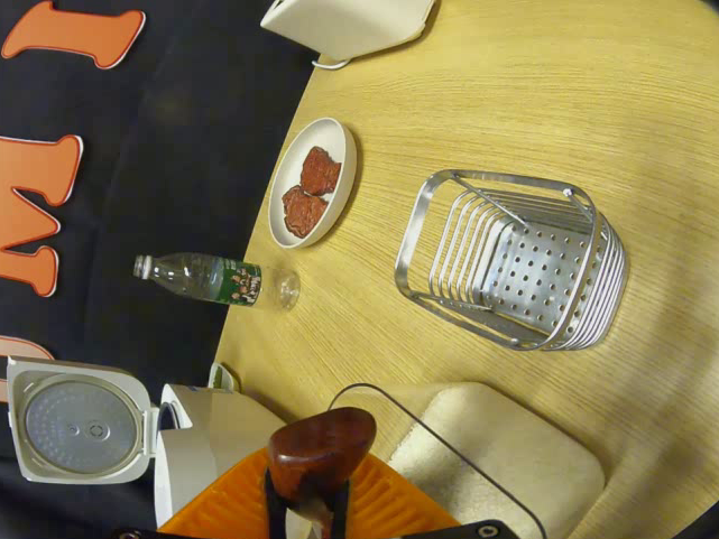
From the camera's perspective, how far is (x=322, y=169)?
0.47 metres

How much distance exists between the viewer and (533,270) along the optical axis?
0.23 metres

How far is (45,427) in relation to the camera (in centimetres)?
30.4

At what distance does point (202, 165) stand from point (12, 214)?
0.41m

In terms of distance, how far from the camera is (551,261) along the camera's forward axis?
216mm

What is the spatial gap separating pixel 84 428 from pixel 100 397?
6.6 centimetres

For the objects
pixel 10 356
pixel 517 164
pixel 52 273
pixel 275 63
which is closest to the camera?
pixel 517 164

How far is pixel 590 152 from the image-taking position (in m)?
0.20

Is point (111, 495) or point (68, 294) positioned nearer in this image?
point (68, 294)

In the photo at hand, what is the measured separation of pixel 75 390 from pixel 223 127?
597 millimetres

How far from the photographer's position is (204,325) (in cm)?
76.8

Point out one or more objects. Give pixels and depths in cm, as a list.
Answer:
- wooden spoon (317, 448): 8.1 cm

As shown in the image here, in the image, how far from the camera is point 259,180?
71.2 centimetres

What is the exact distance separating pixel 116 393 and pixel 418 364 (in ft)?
1.40

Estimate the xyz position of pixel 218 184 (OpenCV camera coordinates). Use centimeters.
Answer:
(-28.0, -20.0, 66.4)

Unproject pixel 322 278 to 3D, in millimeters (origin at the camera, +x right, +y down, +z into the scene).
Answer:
(-47, 13, 457)

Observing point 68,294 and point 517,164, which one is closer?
point 517,164

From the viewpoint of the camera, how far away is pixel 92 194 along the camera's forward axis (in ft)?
1.72
